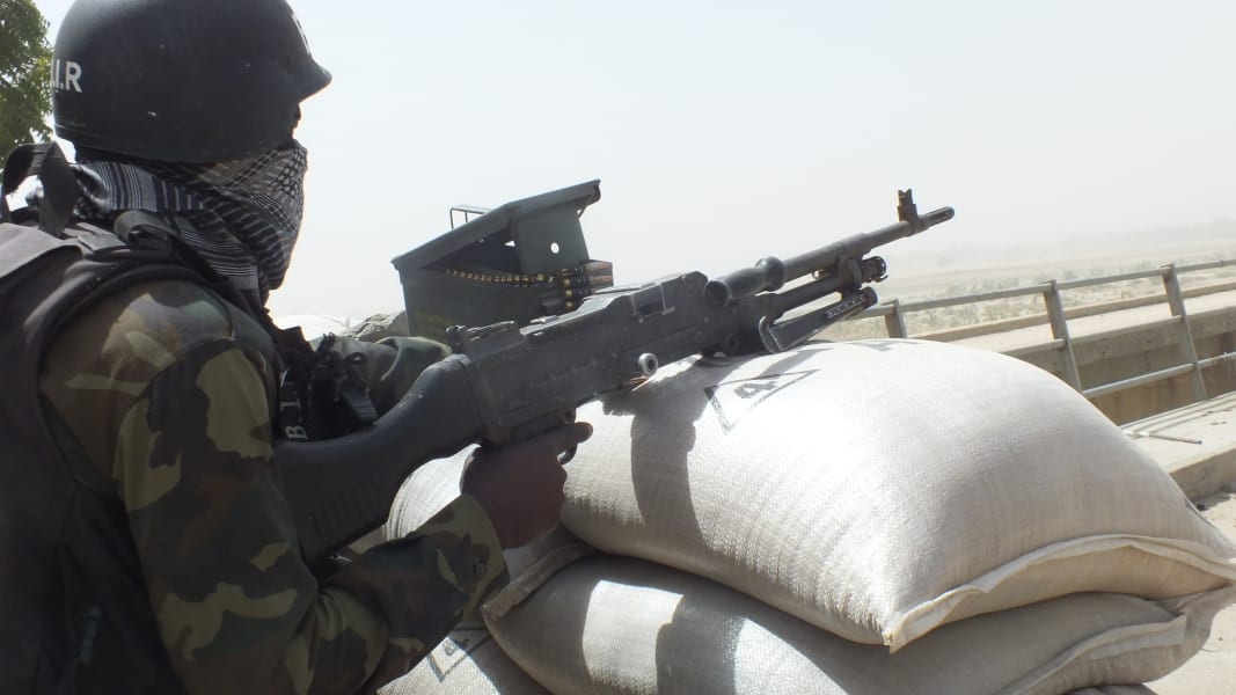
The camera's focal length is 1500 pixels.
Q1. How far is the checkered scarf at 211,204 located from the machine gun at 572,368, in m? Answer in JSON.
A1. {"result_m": 0.48}

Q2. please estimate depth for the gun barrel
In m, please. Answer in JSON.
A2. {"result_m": 2.25}

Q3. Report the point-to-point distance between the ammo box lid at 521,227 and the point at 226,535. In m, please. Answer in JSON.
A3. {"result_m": 0.98}

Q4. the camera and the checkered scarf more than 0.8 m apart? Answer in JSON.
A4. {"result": true}

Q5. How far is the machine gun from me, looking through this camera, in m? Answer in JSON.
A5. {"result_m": 1.86}

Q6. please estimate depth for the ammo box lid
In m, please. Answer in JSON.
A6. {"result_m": 2.33}

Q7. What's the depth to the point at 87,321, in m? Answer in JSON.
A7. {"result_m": 1.47}

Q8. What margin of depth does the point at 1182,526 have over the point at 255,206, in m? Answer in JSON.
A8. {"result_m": 0.31}

